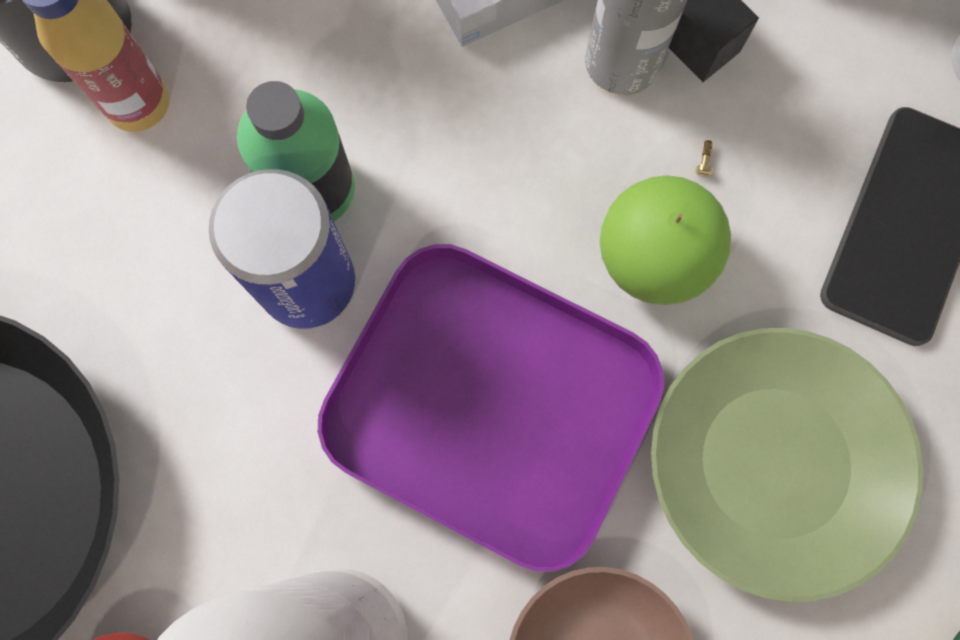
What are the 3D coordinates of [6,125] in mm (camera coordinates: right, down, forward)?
(-330, -136, 645)

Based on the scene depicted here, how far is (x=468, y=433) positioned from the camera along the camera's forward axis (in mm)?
596

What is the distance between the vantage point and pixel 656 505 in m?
0.590

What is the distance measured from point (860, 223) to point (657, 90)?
166mm

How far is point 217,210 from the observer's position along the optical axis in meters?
0.504

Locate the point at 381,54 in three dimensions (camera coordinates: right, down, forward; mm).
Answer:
(-70, -189, 659)

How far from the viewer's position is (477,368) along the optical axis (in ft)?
1.987

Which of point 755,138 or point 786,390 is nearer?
point 786,390

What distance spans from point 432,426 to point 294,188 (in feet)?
0.596

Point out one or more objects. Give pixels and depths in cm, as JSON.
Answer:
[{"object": "bolt", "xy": [705, 161], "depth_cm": 63.3}, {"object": "plate", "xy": [787, 464], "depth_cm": 59.2}]

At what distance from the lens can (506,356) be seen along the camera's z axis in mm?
608

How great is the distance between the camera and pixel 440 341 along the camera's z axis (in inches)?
24.00

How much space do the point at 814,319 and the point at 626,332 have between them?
0.439ft

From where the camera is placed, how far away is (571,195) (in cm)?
63.6

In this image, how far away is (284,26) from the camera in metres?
0.663

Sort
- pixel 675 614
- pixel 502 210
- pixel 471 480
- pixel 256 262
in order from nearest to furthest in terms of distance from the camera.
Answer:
pixel 256 262, pixel 675 614, pixel 471 480, pixel 502 210

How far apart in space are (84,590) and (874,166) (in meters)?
0.573

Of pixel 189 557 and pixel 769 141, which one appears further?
pixel 769 141
